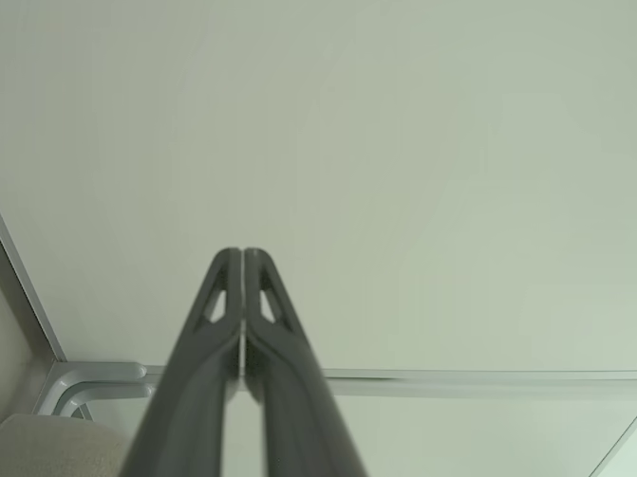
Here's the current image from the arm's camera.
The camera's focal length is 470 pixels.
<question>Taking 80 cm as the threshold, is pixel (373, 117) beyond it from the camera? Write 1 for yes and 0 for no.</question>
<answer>0</answer>
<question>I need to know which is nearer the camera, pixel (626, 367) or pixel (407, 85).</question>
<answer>pixel (407, 85)</answer>
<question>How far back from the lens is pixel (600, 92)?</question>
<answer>56.4 cm</answer>
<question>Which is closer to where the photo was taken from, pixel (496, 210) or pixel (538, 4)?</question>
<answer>pixel (538, 4)</answer>
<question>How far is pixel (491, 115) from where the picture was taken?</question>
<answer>57.5 cm</answer>
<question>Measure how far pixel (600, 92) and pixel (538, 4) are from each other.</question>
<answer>12.9 cm</answer>
